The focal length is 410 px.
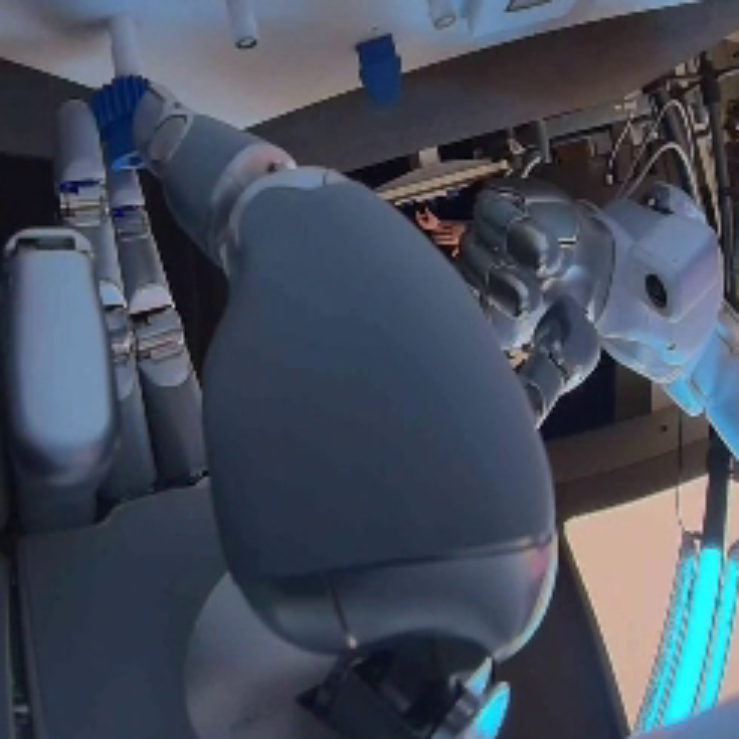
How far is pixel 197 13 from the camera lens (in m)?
0.105

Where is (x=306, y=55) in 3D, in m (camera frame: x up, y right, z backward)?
(0.118, -0.024, -0.168)

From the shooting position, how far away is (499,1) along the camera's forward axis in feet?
0.474

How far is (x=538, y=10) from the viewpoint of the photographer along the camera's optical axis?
161 mm

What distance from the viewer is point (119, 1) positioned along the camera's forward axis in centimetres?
8.2

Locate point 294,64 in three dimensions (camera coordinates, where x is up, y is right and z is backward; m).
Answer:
(0.119, -0.031, -0.174)

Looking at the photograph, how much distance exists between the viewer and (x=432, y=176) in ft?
5.030

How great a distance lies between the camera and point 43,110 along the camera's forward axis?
5.11 inches

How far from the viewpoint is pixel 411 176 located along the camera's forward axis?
159.6 centimetres

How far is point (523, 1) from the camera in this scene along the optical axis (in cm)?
14.9

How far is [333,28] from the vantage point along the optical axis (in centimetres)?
14.9
